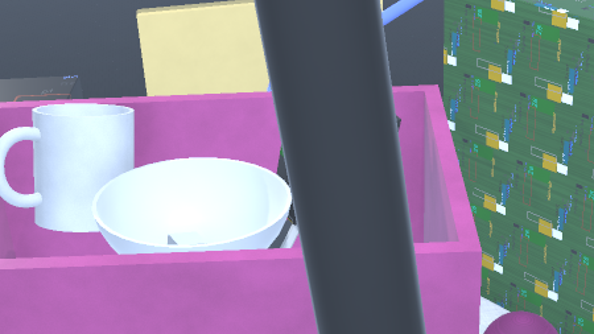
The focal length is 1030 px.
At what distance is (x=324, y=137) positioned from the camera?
0.386 metres

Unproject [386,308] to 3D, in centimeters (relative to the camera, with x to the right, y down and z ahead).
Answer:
(3.6, 5.7, 41.7)

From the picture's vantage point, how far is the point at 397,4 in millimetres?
980

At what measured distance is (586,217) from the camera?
2.674 ft

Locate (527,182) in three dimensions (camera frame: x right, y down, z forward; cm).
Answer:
(19.2, 1.3, 85.4)

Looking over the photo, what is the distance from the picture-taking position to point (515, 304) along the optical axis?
914mm

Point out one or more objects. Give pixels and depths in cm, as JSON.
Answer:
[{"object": "box", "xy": [566, 148], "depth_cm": 80.8}, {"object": "mug", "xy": [69, 161], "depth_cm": 77.0}]

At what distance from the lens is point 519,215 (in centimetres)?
87.4

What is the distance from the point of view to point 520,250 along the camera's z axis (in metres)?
0.886

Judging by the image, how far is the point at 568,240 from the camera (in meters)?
0.839

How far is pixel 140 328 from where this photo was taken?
2.081ft
